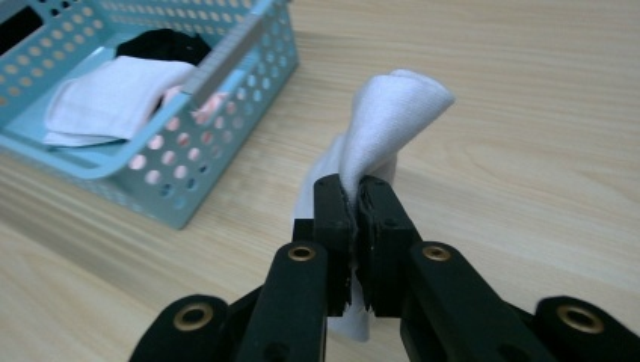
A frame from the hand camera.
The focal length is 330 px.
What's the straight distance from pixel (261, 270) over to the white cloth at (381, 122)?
14.2 centimeters

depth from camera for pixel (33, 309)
21.9 centimeters

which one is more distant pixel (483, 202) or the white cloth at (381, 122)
pixel (483, 202)

